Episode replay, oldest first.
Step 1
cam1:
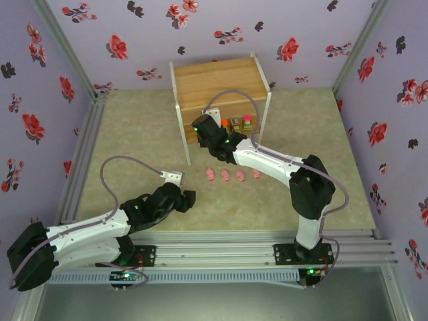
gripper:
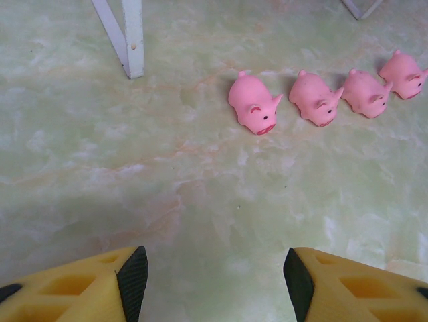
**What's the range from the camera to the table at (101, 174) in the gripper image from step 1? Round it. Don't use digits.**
seventeen centimetres

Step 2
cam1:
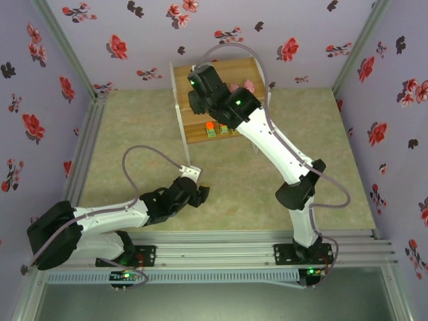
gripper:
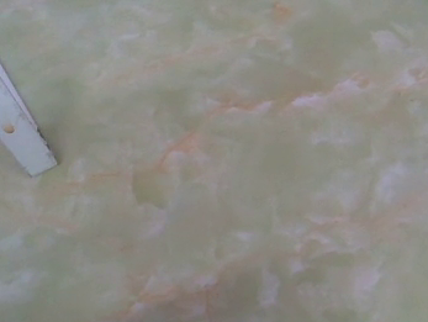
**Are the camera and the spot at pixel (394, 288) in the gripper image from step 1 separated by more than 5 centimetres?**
yes

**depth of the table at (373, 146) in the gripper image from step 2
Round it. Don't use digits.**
twenty-one centimetres

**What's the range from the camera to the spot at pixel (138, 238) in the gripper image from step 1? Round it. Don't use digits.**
seventeen centimetres

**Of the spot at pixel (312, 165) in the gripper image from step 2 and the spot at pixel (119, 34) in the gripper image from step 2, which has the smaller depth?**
the spot at pixel (312, 165) in the gripper image from step 2

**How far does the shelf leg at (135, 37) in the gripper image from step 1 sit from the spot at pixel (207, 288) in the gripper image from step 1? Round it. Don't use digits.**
seventeen centimetres

